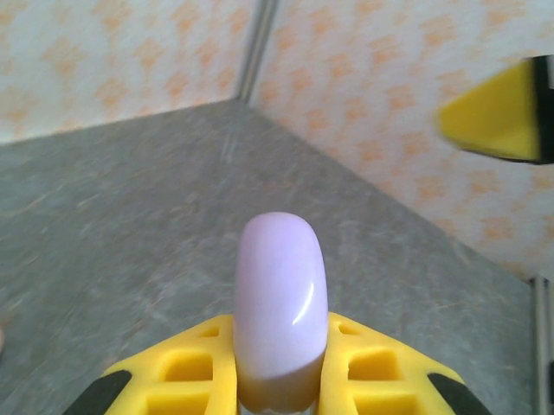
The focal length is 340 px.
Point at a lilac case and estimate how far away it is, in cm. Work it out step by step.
Location: (279, 285)
Endpoints: (234, 310), (327, 313)
Apparent span = sqrt((327 - 234)^2 + (313 - 310)^2) = 93 px
Real span ≈ 1.9 cm
Distance from the camera = focal length * real span / apparent span = 340 * 1.9 / 93 = 6.9 cm
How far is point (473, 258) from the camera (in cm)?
59.7
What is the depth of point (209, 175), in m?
0.536
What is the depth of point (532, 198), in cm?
58.8
